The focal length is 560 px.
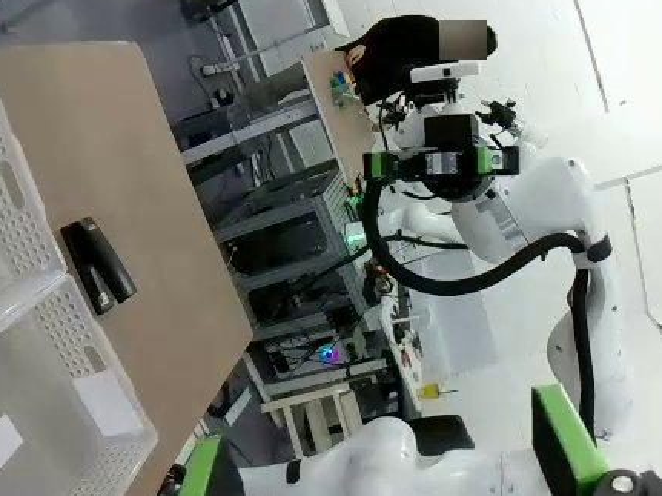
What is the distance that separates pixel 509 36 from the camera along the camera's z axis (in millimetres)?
3302

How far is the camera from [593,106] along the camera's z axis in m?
3.327

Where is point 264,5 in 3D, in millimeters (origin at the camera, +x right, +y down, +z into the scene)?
(-471, -1671, 3588)

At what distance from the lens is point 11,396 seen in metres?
0.487

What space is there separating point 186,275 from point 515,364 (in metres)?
3.368

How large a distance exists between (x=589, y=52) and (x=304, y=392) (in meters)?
2.752

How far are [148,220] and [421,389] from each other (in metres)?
2.022

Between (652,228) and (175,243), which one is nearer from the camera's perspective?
(175,243)

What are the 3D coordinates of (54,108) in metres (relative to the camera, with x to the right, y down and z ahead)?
(-0.371, -0.187, 0.668)

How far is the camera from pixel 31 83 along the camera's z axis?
0.631 meters

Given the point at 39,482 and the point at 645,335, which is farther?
the point at 645,335

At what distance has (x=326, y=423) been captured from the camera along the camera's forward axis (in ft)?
9.992

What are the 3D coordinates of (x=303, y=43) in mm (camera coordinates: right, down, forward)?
(-198, -1381, 3605)

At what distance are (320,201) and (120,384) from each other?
5.836ft

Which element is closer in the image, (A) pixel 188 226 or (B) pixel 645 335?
(A) pixel 188 226

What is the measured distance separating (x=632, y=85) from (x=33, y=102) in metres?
3.609

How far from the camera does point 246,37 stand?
3.695m

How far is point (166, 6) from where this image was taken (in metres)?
3.028

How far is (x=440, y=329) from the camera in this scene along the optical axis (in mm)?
2563

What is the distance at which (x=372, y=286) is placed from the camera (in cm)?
254.0

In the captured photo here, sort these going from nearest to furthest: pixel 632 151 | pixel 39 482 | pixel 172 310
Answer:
pixel 39 482 < pixel 172 310 < pixel 632 151

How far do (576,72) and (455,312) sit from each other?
6.320 ft

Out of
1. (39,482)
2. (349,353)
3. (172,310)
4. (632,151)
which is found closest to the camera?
(39,482)
